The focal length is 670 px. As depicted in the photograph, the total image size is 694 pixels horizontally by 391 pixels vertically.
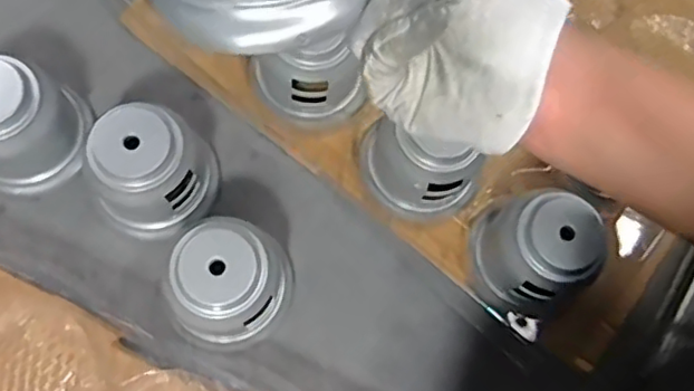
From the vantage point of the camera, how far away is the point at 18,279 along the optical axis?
0.457m

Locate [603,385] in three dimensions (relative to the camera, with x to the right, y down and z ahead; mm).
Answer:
(184, 137, 484)

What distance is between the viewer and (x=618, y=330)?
1.642 feet

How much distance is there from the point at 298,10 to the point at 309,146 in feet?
0.819

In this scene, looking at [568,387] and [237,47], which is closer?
[237,47]

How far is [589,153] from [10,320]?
383 mm

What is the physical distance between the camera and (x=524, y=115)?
0.888 feet

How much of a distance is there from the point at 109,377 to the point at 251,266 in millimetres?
131

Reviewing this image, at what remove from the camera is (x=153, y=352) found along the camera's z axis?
1.510ft

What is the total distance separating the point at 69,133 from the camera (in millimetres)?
476

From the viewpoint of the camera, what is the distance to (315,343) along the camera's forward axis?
1.563 feet

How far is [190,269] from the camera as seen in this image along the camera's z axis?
405 millimetres

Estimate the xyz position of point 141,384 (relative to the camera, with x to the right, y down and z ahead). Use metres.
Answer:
(-0.136, 0.125, 0.445)

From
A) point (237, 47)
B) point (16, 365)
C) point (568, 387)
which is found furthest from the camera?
point (568, 387)

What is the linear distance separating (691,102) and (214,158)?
32.6 cm

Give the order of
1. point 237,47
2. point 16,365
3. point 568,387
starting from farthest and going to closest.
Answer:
point 568,387 > point 16,365 > point 237,47

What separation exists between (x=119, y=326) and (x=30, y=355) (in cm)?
5.7

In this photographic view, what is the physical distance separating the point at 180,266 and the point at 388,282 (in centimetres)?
16.0

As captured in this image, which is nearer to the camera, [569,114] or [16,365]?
[569,114]

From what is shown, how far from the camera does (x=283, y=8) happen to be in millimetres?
258

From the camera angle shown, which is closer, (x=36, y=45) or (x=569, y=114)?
(x=569, y=114)

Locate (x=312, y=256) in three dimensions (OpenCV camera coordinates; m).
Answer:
(-0.025, 0.045, 0.495)

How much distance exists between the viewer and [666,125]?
0.938 ft
